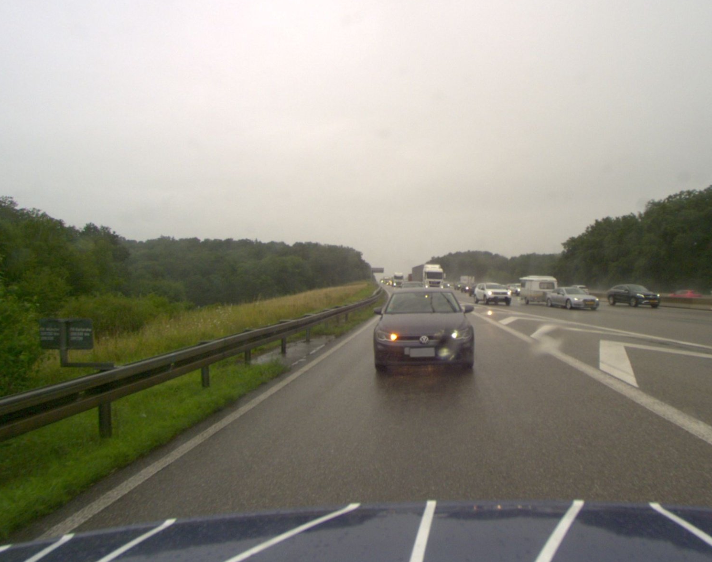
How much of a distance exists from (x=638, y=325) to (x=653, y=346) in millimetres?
6429

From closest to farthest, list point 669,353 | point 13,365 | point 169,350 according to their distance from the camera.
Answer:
point 13,365 → point 669,353 → point 169,350

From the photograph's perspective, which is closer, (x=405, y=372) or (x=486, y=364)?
(x=405, y=372)

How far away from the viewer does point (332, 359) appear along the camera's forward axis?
32.7ft

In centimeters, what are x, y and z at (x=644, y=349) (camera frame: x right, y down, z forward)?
(689, 163, 924)

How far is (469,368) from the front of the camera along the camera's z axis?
797 cm

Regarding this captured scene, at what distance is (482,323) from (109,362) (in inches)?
458

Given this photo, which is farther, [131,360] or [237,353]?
[131,360]

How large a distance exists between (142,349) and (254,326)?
5533 millimetres

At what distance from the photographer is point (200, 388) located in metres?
6.87

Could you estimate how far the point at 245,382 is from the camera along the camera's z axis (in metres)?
7.90

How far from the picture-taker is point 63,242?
5304 centimetres

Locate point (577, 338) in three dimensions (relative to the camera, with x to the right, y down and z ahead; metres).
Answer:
(6.31, 1.62, 11.30)

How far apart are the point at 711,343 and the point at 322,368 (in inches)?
403

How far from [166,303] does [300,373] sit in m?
20.4

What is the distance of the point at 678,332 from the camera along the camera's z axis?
1255 centimetres

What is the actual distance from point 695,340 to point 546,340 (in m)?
4.28

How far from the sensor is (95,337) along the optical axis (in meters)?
21.5

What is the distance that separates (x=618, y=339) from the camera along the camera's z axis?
1085cm

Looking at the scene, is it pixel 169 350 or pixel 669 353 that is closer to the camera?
pixel 669 353

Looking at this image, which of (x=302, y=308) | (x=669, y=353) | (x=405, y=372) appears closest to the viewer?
(x=405, y=372)

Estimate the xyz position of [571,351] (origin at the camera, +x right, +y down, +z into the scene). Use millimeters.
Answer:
(4963, 1614, 9136)

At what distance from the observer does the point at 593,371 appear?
706cm
